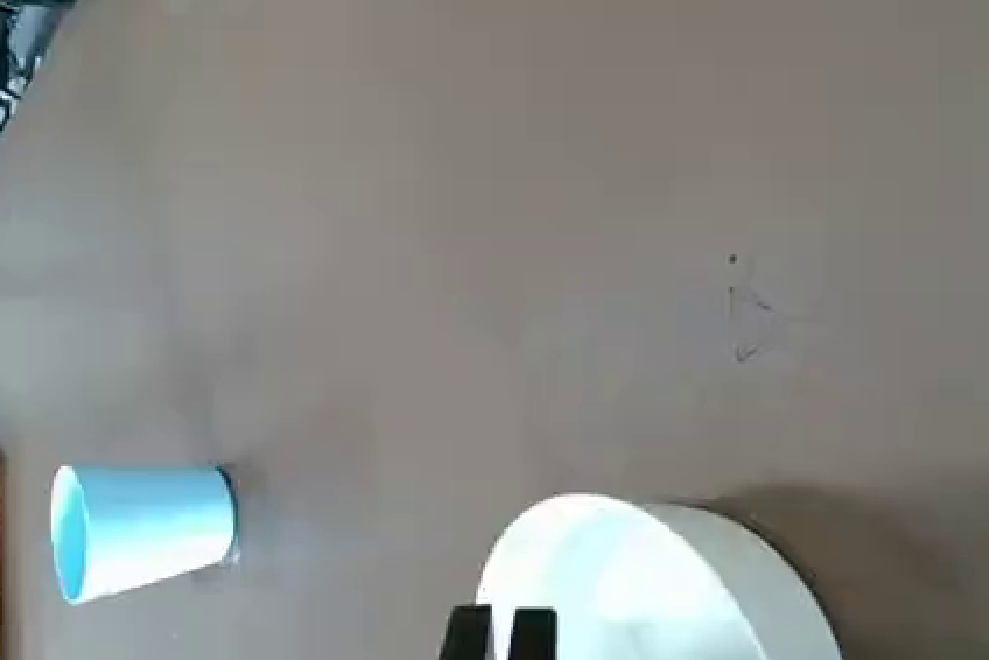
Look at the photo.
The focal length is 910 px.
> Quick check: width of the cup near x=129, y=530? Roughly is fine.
6 cm
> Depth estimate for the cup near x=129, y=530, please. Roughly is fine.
48 cm
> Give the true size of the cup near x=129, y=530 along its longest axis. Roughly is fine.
10 cm
